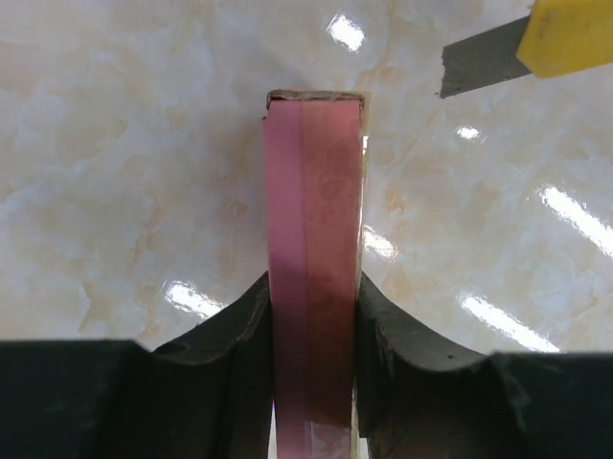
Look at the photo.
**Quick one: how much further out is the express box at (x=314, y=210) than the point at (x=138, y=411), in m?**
about 0.062 m

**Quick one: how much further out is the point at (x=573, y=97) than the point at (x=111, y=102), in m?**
about 0.028 m

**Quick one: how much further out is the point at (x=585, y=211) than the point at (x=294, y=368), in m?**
about 0.094 m

